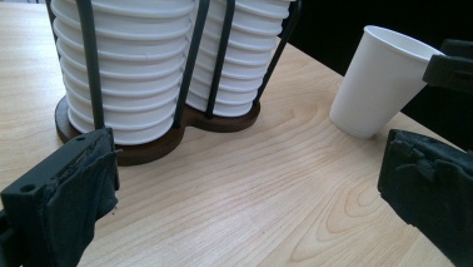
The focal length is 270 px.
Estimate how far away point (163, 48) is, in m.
0.167
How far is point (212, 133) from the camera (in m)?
0.263
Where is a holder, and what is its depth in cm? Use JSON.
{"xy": [138, 154], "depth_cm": 20.4}
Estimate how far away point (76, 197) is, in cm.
7.0
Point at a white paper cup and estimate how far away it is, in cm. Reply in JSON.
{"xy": [383, 83], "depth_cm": 27.9}
